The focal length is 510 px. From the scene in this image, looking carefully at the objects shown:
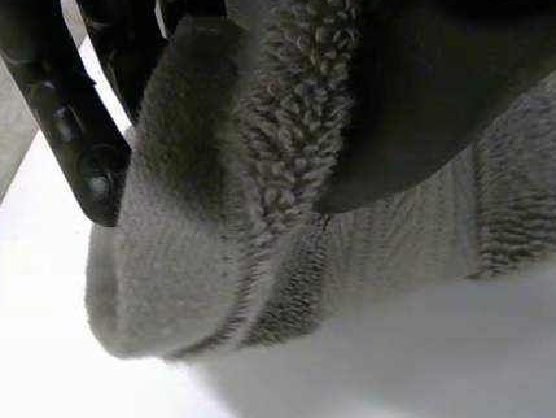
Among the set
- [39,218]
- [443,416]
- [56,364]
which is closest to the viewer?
[443,416]

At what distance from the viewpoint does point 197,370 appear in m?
0.192

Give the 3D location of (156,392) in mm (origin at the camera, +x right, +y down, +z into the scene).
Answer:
(-50, 75, 204)

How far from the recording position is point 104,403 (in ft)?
0.743

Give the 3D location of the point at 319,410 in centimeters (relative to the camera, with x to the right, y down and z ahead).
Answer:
(1.2, 5.9, 14.9)

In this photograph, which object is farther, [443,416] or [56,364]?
[56,364]

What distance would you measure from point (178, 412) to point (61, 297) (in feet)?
0.501

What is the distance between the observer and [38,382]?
0.282m

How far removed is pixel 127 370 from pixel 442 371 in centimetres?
14.8

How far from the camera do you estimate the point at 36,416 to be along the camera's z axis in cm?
26.6

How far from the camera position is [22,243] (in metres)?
0.406

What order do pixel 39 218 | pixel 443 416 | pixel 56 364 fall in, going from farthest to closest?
1. pixel 39 218
2. pixel 56 364
3. pixel 443 416

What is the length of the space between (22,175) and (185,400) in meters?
0.388

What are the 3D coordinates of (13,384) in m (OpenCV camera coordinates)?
(-0.163, 0.108, 0.304)

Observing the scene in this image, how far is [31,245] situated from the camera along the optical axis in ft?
1.270

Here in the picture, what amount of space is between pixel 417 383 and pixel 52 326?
241 millimetres

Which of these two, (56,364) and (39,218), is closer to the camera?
(56,364)

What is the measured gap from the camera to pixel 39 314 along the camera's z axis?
321 mm

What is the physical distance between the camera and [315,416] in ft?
0.488

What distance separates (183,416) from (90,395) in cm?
7.5

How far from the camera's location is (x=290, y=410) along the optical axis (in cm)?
15.5

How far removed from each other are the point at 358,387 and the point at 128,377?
0.121 m
